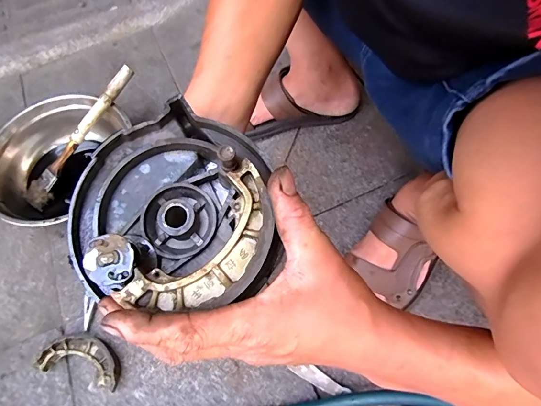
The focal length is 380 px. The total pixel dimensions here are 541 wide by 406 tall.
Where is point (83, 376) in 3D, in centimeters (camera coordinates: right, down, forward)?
(-25.8, 23.9, 49.6)

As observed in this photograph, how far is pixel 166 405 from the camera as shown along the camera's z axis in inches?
18.95

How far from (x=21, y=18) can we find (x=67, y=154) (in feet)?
1.609

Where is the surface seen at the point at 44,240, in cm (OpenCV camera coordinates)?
(-36.9, 6.1, 58.2)

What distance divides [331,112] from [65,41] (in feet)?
1.959

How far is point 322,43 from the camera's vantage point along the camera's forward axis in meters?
0.539

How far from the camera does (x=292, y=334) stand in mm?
216

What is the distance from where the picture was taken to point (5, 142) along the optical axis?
1.974 feet

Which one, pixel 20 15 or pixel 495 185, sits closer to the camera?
pixel 495 185

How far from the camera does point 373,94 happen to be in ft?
1.449

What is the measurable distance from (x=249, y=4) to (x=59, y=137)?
18.66 inches

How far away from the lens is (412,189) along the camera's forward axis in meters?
0.482

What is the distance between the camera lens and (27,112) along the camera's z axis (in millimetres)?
616

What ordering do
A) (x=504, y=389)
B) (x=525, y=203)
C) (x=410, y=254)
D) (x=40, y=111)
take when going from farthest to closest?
1. (x=40, y=111)
2. (x=410, y=254)
3. (x=504, y=389)
4. (x=525, y=203)

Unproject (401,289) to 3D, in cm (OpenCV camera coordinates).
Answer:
(16.4, 10.9, 49.3)

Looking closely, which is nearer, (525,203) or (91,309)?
(525,203)

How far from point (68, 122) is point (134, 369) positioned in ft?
1.419

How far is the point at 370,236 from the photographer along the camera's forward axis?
512 mm

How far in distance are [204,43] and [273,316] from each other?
252mm

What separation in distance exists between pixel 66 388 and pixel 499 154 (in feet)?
1.823

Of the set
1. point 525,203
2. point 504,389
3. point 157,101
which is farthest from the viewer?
point 157,101

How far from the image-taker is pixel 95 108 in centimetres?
60.1
